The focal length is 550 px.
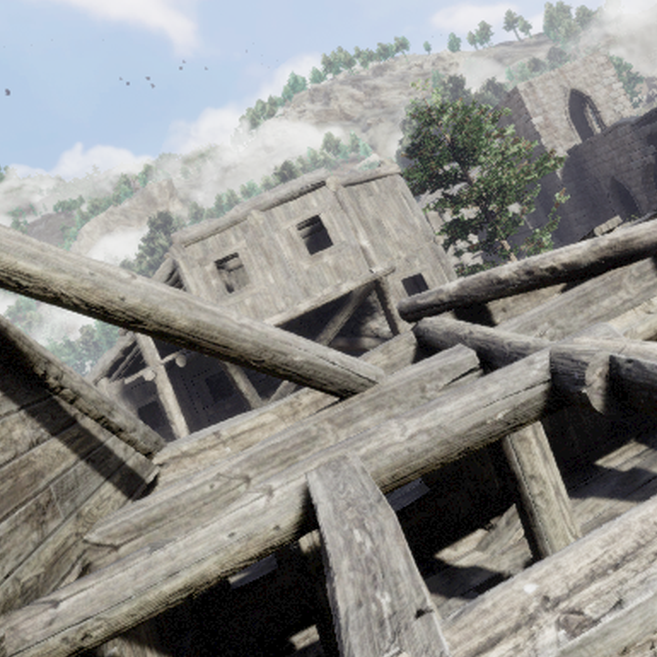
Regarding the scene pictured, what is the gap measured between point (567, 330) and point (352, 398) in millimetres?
2416

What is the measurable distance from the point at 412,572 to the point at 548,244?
17.1 meters

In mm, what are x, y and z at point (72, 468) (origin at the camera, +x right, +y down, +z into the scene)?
(-2485, 1307, 5784)

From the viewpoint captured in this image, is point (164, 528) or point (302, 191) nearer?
point (164, 528)

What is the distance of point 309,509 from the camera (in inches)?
159

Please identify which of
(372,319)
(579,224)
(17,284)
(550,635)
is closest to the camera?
(550,635)

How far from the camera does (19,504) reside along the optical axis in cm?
479

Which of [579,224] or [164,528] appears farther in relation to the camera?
[579,224]

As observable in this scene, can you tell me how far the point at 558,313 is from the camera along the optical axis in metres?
5.79

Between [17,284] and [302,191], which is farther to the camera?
[302,191]

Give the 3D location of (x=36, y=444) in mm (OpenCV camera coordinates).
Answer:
(-2625, 994, 5336)

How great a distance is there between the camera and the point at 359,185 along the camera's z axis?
54.6 feet

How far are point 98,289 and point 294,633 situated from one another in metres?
6.15

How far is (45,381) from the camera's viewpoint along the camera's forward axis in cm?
581

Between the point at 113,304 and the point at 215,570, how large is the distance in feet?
6.97

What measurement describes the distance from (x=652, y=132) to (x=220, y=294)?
862 inches

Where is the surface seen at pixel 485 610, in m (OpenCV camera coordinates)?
(0.56, 0.97, 2.08)

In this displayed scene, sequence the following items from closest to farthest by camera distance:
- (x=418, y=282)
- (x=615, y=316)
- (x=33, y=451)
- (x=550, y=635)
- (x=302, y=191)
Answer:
(x=550, y=635), (x=33, y=451), (x=615, y=316), (x=302, y=191), (x=418, y=282)

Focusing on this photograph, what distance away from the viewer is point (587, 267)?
642 cm

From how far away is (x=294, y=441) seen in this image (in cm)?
556

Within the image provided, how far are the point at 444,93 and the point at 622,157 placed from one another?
4308cm

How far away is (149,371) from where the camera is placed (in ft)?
53.5

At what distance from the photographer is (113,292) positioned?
4.53 m
